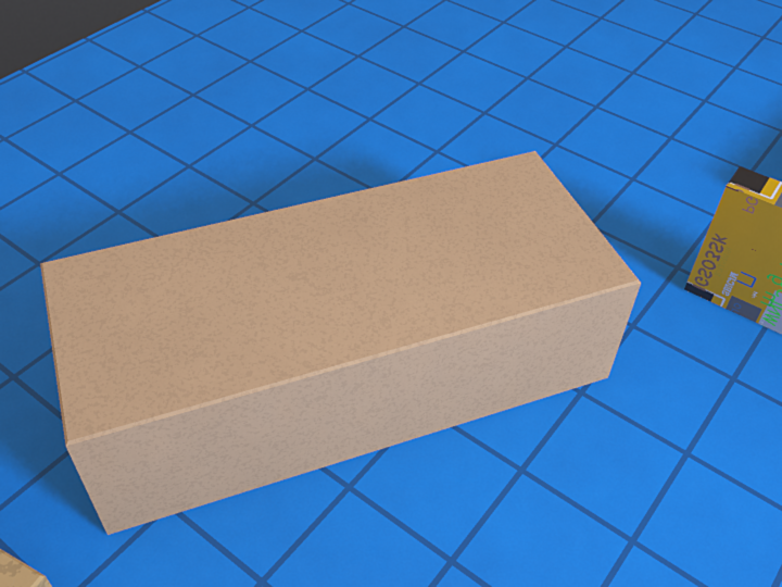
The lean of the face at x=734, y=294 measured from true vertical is 0°.
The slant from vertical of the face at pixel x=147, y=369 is 90°.
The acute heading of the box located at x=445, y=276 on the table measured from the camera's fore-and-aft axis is 68°.
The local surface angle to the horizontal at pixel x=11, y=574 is 0°.
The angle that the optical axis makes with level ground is 47°.
